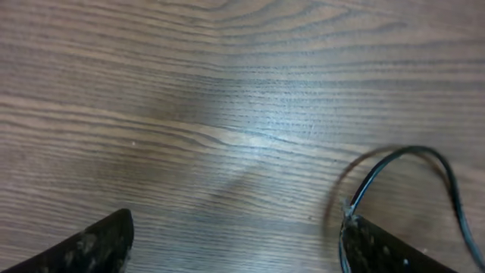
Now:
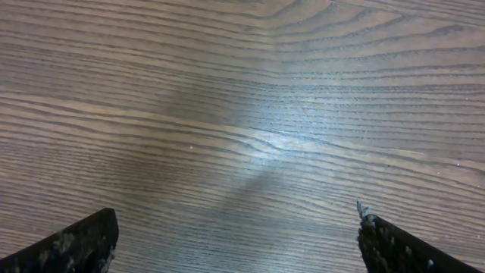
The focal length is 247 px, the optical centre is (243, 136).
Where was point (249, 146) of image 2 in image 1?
[194, 142]
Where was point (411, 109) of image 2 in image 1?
[357, 104]
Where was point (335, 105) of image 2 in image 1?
[282, 100]
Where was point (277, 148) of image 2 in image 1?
[224, 143]
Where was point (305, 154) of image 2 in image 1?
[252, 149]
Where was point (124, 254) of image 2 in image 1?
hidden
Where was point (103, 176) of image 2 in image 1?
[38, 174]
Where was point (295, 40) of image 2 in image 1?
[241, 33]
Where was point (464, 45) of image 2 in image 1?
[407, 42]
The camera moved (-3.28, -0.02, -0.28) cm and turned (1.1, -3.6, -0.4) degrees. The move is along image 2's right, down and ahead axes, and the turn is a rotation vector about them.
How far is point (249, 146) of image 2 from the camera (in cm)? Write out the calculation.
In image 1: (194, 142)
Lens distortion: small
Without the rotation = (194, 142) rotated by (-1.1, 3.6, 0.4) degrees = (210, 146)
Disparity in x = 210 - 249 = -39 px
Pixels from centre = 210 - 243 = -33 px
Depth = (focal length · move right - pixels from centre · move ahead) / disparity = (247 · (-3.28) - (-33) · (-0.28)) / (-39) = (-810.16 - 9.24) / (-39) = -819.4 / (-39) = 21.0 cm
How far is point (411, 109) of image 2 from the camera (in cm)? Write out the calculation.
In image 1: (357, 104)
Lens distortion: small
Without the rotation = (357, 104) rotated by (-1.1, 3.6, 0.4) degrees = (376, 109)
Disparity in x = 376 - 411 = -35 px
Pixels from centre = 376 - 243 = 133 px
Depth = (focal length · move right - pixels from centre · move ahead) / disparity = (247 · (-3.28) - 133 · (-0.28)) / (-35) = (-810.16 - (-37.24)) / (-35) = -772.92 / (-35) = 22.1 cm
